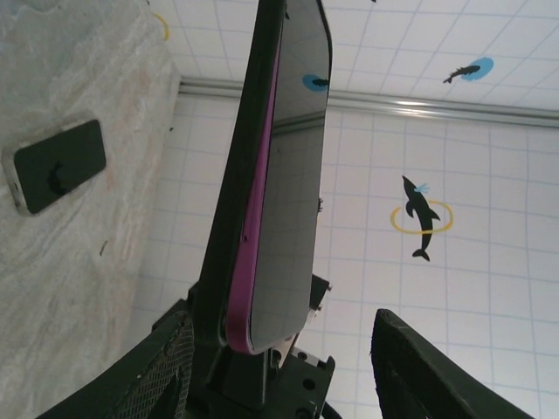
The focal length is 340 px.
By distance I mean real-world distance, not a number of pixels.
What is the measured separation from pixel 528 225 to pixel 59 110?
0.882 meters

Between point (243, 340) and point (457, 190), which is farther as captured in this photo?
point (457, 190)

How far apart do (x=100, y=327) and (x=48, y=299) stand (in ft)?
0.474

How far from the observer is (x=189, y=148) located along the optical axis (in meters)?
0.784

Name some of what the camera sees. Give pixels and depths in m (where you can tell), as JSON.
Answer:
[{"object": "black case", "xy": [244, 174], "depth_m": 0.105}, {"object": "phone", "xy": [293, 202]}]

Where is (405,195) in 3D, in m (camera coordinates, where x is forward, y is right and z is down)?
(0.756, 0.281, -0.034)

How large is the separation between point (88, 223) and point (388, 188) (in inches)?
23.12

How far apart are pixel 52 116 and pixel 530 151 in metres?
0.920

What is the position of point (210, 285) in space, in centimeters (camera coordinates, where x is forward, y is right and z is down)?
(10.4, -2.1, 2.3)

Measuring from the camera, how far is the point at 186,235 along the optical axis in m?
0.737

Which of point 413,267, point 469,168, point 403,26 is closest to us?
point 403,26

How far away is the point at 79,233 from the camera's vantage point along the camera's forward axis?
444 mm

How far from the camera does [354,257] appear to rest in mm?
726

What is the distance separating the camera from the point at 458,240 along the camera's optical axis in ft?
2.403

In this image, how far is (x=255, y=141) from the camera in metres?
0.107

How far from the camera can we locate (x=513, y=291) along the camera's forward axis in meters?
0.708

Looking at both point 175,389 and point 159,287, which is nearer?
point 175,389

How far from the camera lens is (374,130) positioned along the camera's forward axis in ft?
2.600
